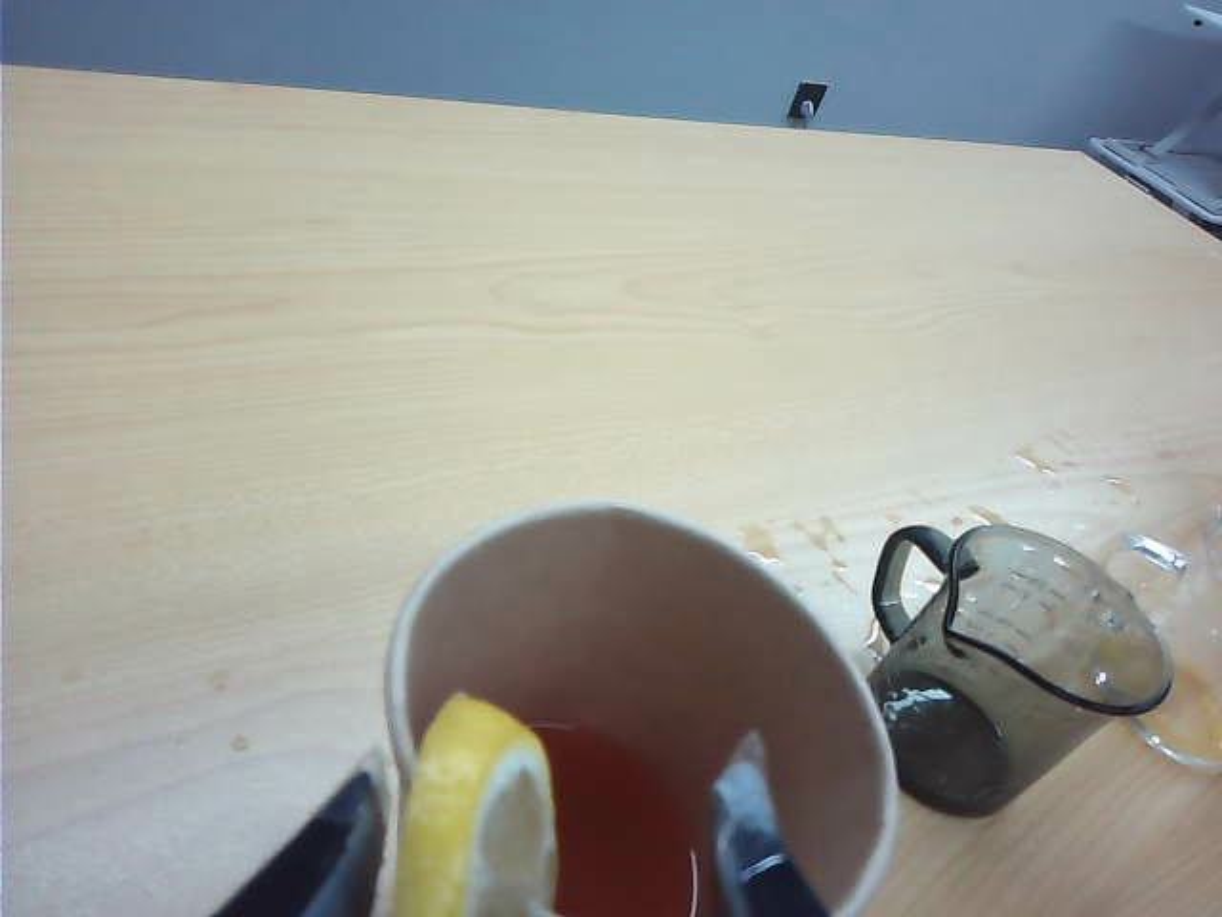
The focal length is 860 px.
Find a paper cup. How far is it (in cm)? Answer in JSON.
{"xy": [608, 619], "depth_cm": 16.3}
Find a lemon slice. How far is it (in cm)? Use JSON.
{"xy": [478, 839], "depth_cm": 9.3}
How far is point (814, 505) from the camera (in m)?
0.322
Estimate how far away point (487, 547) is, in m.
0.140
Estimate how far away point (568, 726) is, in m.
0.180
